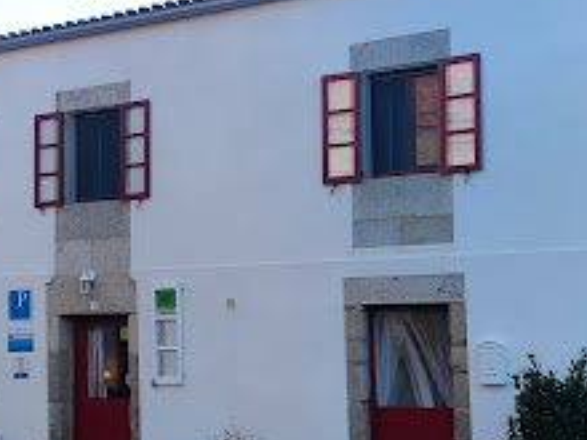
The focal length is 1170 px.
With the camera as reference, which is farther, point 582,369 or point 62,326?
point 62,326

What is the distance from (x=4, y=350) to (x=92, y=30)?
12.3 ft

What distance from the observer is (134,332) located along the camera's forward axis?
1244 cm

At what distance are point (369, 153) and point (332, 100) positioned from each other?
0.63 m

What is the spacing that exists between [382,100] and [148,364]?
12.2ft

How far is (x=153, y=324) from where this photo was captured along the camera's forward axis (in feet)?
40.2

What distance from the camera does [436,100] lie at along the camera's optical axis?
10.9 meters

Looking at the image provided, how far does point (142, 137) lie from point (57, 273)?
72.6 inches

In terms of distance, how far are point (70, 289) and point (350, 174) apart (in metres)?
3.68

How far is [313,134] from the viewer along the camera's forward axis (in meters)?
11.3

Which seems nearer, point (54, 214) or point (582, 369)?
point (582, 369)

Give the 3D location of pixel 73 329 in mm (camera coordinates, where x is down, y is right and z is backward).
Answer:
(1223, -2460, -13029)

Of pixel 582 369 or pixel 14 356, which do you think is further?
pixel 14 356

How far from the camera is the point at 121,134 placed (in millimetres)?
12655

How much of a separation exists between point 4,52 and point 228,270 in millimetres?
4079

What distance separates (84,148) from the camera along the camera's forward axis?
43.1ft

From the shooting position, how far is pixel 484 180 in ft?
34.2

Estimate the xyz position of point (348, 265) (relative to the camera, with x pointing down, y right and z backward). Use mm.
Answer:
(430, 516, -11050)

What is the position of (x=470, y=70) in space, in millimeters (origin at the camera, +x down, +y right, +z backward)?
(-1342, 1594, -10538)

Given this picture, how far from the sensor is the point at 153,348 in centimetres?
1222

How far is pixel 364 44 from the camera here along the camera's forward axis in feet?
36.6
